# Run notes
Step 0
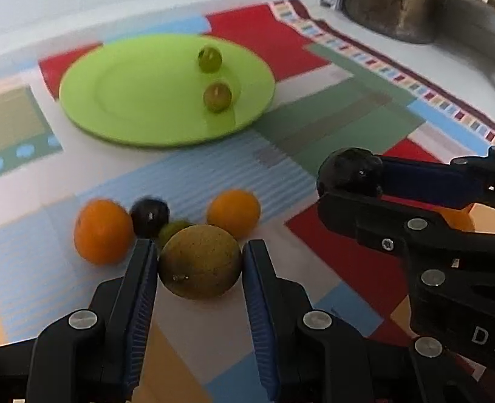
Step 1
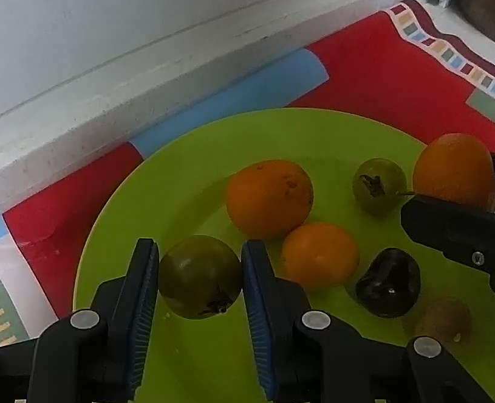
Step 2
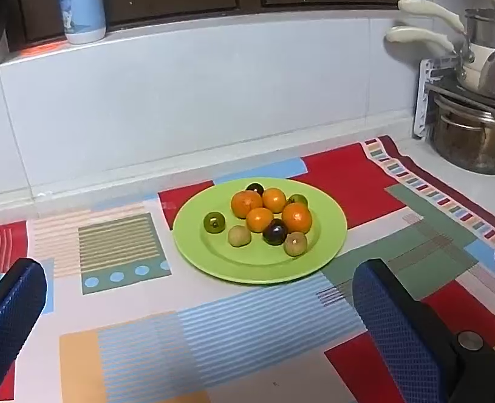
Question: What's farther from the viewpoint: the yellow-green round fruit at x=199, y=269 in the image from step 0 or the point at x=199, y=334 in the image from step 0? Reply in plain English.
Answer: For the yellow-green round fruit at x=199, y=269 in the image from step 0 versus the point at x=199, y=334 in the image from step 0, the deeper object is the point at x=199, y=334 in the image from step 0.

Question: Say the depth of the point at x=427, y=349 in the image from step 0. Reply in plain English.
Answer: The camera depth at the point at x=427, y=349 in the image from step 0 is 7.1 cm.

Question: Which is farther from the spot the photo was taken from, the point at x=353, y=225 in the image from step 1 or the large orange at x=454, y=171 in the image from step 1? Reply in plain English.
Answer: Between the point at x=353, y=225 in the image from step 1 and the large orange at x=454, y=171 in the image from step 1, the greater distance from the camera belongs to the point at x=353, y=225 in the image from step 1.

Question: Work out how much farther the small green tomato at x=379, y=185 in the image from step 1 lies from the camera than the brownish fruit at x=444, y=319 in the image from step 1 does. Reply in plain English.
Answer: Depth-wise, the small green tomato at x=379, y=185 in the image from step 1 exceeds the brownish fruit at x=444, y=319 in the image from step 1 by 4.6 cm.

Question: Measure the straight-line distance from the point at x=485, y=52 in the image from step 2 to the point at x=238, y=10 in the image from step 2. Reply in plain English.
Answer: A straight line from the point at x=485, y=52 in the image from step 2 to the point at x=238, y=10 in the image from step 2 would be 43.1 cm long.

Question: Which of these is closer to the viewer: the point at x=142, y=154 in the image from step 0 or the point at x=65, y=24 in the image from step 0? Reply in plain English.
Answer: The point at x=142, y=154 in the image from step 0 and the point at x=65, y=24 in the image from step 0 differ in depth, and the closer of them is the point at x=142, y=154 in the image from step 0.

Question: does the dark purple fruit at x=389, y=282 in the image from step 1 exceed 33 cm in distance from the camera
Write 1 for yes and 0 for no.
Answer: 0

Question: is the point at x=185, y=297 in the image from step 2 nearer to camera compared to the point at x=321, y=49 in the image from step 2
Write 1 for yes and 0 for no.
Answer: 1

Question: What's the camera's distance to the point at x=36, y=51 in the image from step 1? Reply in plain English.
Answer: The range from the camera to the point at x=36, y=51 in the image from step 1 is 15.0 cm.

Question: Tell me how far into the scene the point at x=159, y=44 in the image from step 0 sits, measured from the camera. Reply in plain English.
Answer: The distance from the camera to the point at x=159, y=44 in the image from step 0 is 41.4 cm.

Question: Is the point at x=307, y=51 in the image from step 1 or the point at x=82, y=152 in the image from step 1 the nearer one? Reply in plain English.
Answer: Weighing the point at x=307, y=51 in the image from step 1 against the point at x=82, y=152 in the image from step 1 for camera distance, the nearer is the point at x=82, y=152 in the image from step 1.

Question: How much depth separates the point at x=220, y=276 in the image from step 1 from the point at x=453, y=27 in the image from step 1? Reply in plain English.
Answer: The difference in camera distance, the point at x=453, y=27 in the image from step 1 minus the point at x=220, y=276 in the image from step 1, is 25.8 cm.

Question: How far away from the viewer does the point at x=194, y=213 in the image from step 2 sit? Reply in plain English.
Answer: Relative to the camera, the point at x=194, y=213 in the image from step 2 sits at a depth of 49.9 cm.

